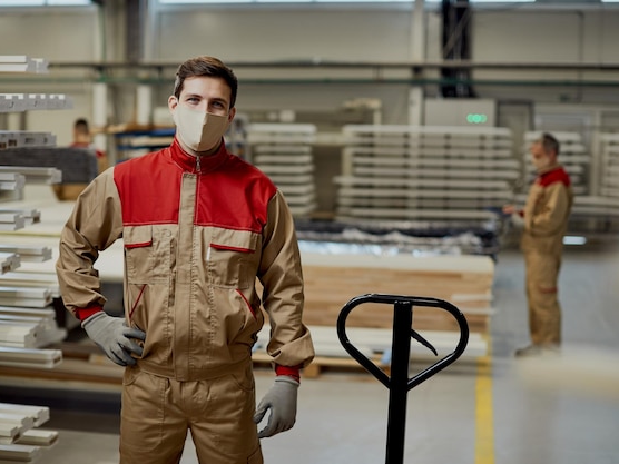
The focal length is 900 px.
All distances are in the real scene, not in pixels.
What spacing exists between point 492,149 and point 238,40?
17.1 feet

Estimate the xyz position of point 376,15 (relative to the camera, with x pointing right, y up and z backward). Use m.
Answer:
(1.13, 3.66, -15.14)

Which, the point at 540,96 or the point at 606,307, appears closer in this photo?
the point at 606,307

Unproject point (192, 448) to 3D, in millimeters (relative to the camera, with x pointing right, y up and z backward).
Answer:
(-712, -1315, -5435)

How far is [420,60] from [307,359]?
11.6 meters

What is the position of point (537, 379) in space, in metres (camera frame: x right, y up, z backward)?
(1.81, -1.18, -7.16)

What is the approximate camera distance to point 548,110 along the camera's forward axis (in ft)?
43.0

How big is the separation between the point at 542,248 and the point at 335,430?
2822 mm

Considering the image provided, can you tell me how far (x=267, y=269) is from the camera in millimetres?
3110

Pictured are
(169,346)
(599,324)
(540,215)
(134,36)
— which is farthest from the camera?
(134,36)

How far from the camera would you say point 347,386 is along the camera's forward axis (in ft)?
22.4

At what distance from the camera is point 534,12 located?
559 inches

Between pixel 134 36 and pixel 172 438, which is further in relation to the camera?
pixel 134 36

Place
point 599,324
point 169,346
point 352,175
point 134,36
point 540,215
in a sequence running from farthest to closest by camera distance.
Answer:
point 134,36 → point 352,175 → point 599,324 → point 540,215 → point 169,346

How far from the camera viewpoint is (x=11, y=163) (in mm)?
8710

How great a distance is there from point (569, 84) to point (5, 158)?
8025mm

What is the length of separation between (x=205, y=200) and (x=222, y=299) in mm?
337

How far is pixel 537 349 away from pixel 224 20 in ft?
31.6

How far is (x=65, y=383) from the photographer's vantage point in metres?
6.58

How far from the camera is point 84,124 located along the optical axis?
11959 millimetres

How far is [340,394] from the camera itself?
6.63 m

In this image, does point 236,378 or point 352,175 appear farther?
point 352,175

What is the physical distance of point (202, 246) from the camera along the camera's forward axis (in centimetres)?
300
